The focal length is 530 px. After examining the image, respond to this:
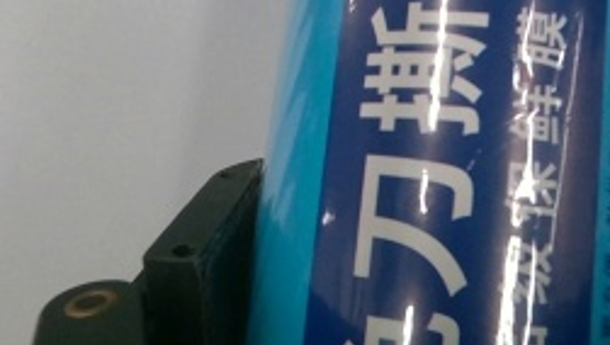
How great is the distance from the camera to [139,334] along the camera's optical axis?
64 millimetres

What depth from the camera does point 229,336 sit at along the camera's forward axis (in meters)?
0.08

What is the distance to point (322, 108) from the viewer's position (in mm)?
69

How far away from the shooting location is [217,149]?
0.14m

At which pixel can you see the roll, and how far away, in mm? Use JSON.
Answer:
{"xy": [448, 173], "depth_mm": 61}

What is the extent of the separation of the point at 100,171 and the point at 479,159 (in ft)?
0.38

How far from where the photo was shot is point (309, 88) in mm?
70

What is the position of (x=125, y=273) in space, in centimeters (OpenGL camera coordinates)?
(-4.5, -2.5, -14.1)

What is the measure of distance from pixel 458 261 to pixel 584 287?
0.052 ft

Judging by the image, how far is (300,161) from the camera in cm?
7.0

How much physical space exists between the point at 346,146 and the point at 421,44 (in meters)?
0.02

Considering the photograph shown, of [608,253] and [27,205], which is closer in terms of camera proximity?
[608,253]

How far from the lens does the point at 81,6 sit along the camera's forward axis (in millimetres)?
163

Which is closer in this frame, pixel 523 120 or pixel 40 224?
pixel 523 120

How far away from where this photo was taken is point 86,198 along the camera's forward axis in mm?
149

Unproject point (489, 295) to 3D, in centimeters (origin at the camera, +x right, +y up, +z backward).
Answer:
(2.1, -1.4, -5.9)
